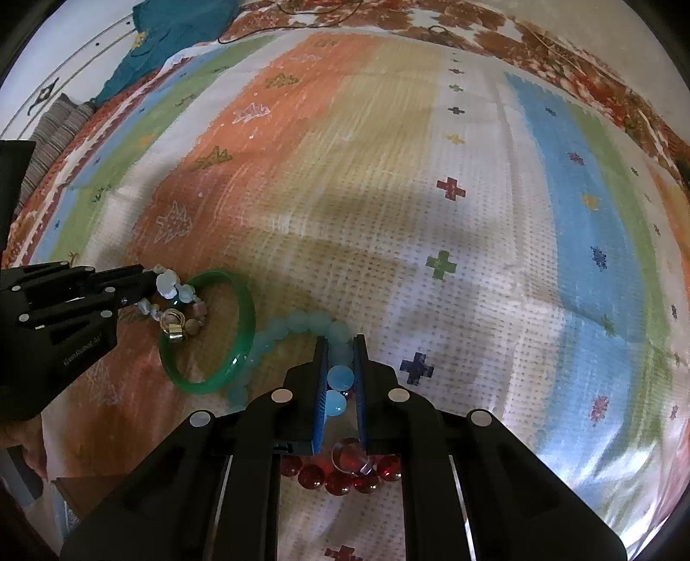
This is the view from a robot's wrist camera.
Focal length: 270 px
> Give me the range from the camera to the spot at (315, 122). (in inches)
approx. 7.7 in
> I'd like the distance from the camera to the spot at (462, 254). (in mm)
approx. 140 mm
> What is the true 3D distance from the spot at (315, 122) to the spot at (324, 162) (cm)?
approx. 5.6 cm
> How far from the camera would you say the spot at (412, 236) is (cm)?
approx. 14.5 cm
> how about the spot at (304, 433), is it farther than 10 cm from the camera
no
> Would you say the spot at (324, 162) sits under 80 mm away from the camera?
no
